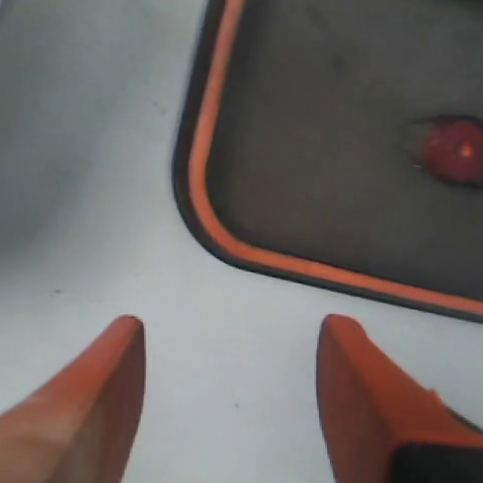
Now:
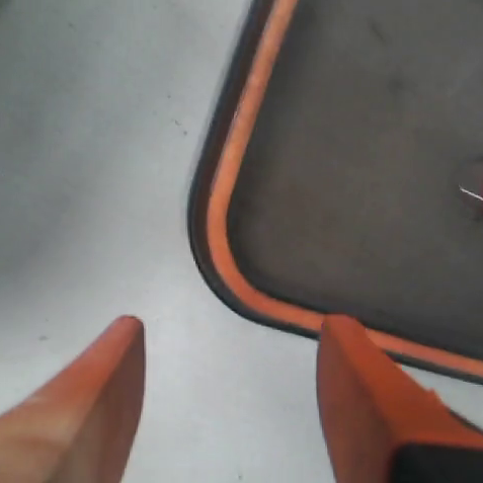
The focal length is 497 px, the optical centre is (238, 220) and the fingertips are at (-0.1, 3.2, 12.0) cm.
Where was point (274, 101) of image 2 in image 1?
[237, 81]
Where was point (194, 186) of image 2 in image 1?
[176, 157]
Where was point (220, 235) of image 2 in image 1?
[202, 196]
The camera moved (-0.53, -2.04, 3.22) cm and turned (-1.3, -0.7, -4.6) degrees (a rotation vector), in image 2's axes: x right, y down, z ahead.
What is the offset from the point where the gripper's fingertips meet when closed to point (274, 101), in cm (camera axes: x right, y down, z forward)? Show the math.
Match in image 1: (237, 81)
Lens distortion: small
With the camera's turn undone = (237, 81) rotated by (1.3, 0.7, 4.6) degrees = (255, 69)
Parallax in y = 69 - 101 = -32 px
Pixels from centre = 69 - 220 = -151 px
Depth = (focal length * move down - pixels from centre * move ahead) / parallax = (497 * (-2.04) - (-151) * 3.22) / (-32) = (-1013.88 - (-486.22)) / (-32) = -527.66 / (-32) = 16.5 cm
Right of the camera = (x - centre x) * depth / focal length = (274 - 238) * 16.5 / 497 = 1.2 cm
Down from the camera = (y - centre y) * depth / focal length = (101 - 220) * 16.5 / 497 = -4.0 cm
From the fingertips = (right, down, depth) - fingertips = (1.2, -4.0, 16.5) - (-0.1, 3.2, 12.0) = (1.3, -7.2, 4.5) cm
Is that point where the fingertips would close? no
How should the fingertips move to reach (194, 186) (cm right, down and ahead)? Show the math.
Match in image 1: (176, 157)
Lens distortion: small
With the camera's turn undone = (176, 157) rotated by (1.3, 0.7, 4.6) degrees = (188, 141)
Parallax in y = 141 - 186 = -45 px
Pixels from centre = 141 - 220 = -79 px
Depth = (focal length * move down - pixels from centre * move ahead) / parallax = (497 * (-2.04) - (-79) * 3.22) / (-45) = (-1013.88 - (-254.38)) / (-45) = -759.5 / (-45) = 16.9 cm
Right of the camera = (x - centre x) * depth / focal length = (194 - 238) * 16.9 / 497 = -1.5 cm
Down from the camera = (y - centre y) * depth / focal length = (186 - 220) * 16.9 / 497 = -1.2 cm
From the fingertips = (right, down, depth) - fingertips = (-1.5, -1.2, 16.9) - (-0.1, 3.2, 12.0) = (-1.4, -4.4, 4.9) cm
Is that point where the fingertips would close? no
